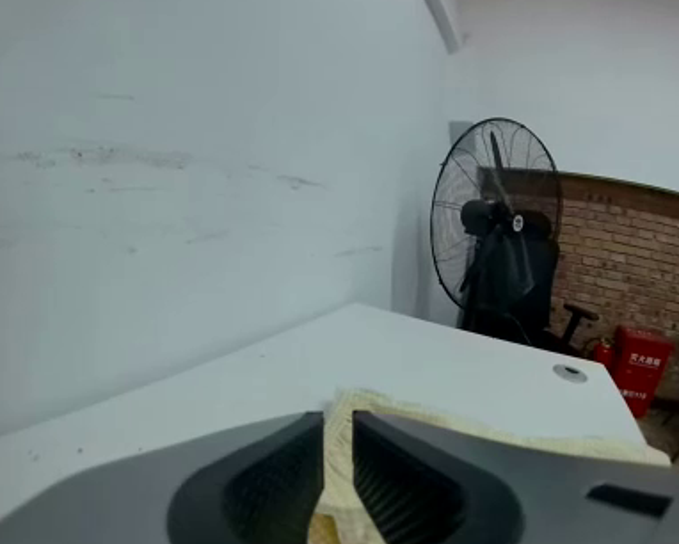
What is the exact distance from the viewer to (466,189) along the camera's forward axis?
913mm

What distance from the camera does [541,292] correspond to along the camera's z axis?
1.30 metres

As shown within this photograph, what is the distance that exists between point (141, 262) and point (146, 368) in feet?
0.46

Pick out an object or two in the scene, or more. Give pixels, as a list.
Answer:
- white wall (89,152)
- cloth (356,516)

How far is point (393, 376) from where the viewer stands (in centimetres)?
37.9

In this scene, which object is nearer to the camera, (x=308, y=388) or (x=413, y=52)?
(x=308, y=388)

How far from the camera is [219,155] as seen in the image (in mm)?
349

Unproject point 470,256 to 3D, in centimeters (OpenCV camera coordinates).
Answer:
(49.8, -6.1, 96.2)

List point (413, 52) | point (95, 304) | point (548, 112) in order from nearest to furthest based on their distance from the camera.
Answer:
point (95, 304)
point (413, 52)
point (548, 112)

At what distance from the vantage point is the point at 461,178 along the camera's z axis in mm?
874

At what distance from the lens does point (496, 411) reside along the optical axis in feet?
0.97

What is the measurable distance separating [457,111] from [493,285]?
1106 millimetres

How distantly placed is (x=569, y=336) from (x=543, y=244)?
21.18 inches

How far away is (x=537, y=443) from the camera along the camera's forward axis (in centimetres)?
22.1

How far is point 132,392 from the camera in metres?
0.28

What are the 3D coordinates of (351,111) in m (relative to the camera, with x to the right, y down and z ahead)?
(0.028, -0.391, 0.598)

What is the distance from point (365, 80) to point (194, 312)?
2.265 ft

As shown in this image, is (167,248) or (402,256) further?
(402,256)
